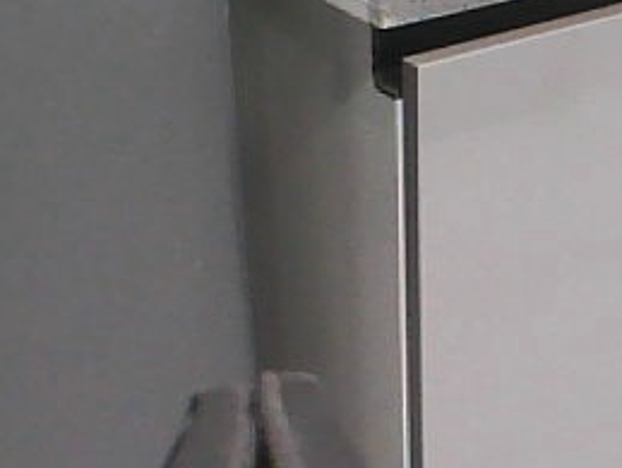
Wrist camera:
Question: How far off is pixel x=548, y=380 from whoever took this picture, in centimetres? A rough figure will do. Number only.
Answer: 90

Question: Pixel x=527, y=42 is how far from the camera, in centimetres? A rough figure will do. Number only.
Answer: 75

Question: How far back from the lens is pixel x=202, y=346, in centimetres? A rough figure will do. Number only.
Answer: 77

Question: Looking at this photo, what's the depth of pixel x=522, y=411, in centimetres? A rough figure will do. Number only.
Answer: 90

Question: Is pixel x=193, y=428 at a shallower depth than pixel x=205, y=289? Return a boolean.
Answer: true

Question: What's the distance from my viewpoint to pixel x=323, y=140, in centimetres? A rough figure will do. Number only.
Answer: 84

